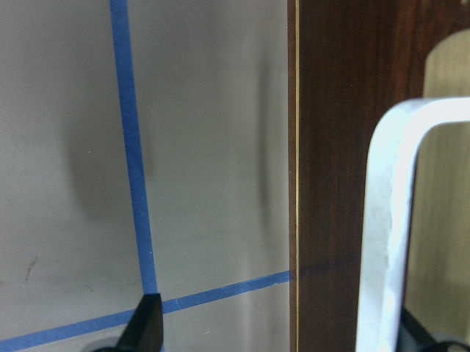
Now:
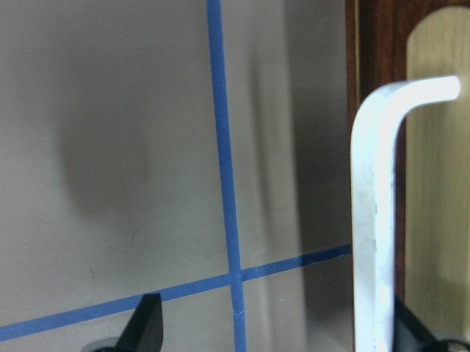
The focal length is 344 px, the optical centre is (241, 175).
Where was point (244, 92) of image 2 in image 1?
[158, 112]
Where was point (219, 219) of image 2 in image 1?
[132, 250]
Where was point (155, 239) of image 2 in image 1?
[55, 272]
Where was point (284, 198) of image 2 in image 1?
[208, 226]
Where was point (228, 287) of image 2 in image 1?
hidden
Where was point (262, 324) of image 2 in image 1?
out of view
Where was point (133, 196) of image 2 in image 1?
[26, 227]
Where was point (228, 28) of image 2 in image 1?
[136, 41]
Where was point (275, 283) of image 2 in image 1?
[199, 315]
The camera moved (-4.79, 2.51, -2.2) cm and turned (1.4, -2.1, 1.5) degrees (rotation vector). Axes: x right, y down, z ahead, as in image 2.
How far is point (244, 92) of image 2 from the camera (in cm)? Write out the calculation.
In image 1: (158, 112)
Lens distortion: small
Without the rotation = (158, 112) rotated by (-1.4, 2.1, -1.5) degrees = (170, 123)
Shift in x = 170 - 244 = -74 px
Pixels from centre = 170 - 241 = -71 px
Depth = (focal length * move right - pixels from centre * move ahead) / shift = (344 * (-4.79) - (-71) * (-2.2)) / (-74) = (-1647.76 - 156.2) / (-74) = -1803.96 / (-74) = 24.4 cm
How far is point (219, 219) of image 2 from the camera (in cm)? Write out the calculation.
In image 1: (132, 250)
Lens distortion: small
Without the rotation = (132, 250) rotated by (-1.4, 2.1, -1.5) degrees = (147, 261)
Shift in x = 147 - 219 = -72 px
Pixels from centre = 147 - 241 = -94 px
Depth = (focal length * move right - pixels from centre * move ahead) / shift = (344 * (-4.79) - (-94) * (-2.2)) / (-72) = (-1647.76 - 206.8) / (-72) = -1854.56 / (-72) = 25.8 cm
